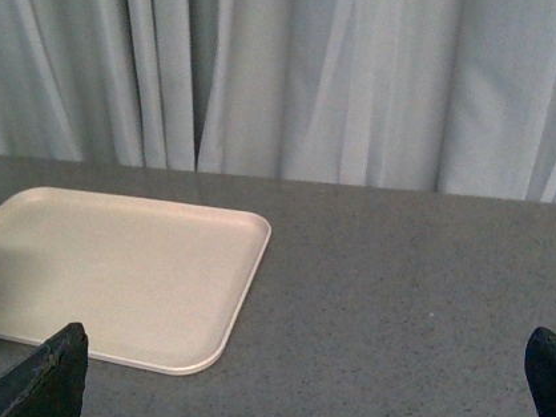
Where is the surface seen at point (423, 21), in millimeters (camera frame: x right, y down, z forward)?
(151, -194, 558)

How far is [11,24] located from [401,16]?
461 mm

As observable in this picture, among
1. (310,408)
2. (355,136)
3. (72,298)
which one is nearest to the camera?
(310,408)

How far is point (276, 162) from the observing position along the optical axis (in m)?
0.68

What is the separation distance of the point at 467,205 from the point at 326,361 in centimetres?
30.7

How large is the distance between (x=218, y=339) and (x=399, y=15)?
0.36 m

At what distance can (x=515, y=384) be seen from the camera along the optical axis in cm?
39.4

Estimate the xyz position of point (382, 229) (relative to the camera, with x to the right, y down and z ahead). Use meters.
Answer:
(0.113, 0.023, 0.579)

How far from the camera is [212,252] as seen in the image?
539 mm

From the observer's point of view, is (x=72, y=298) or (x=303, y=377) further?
(x=72, y=298)

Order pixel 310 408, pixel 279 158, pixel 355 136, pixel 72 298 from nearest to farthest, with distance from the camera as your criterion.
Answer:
pixel 310 408 → pixel 72 298 → pixel 355 136 → pixel 279 158

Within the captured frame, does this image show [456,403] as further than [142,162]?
No

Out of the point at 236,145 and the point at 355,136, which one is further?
the point at 236,145

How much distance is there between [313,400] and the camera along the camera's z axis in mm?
380

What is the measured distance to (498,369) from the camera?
406mm

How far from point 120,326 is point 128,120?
1.032ft

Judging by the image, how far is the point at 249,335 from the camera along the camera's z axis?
17.20 inches

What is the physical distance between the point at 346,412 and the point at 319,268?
16.8cm

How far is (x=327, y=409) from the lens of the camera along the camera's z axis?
1.226 feet

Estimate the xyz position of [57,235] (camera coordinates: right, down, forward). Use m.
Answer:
(-0.238, 0.030, 0.564)

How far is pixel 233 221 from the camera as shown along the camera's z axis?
58.5 centimetres

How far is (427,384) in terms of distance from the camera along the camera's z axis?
1.294 feet

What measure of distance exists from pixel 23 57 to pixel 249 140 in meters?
0.30
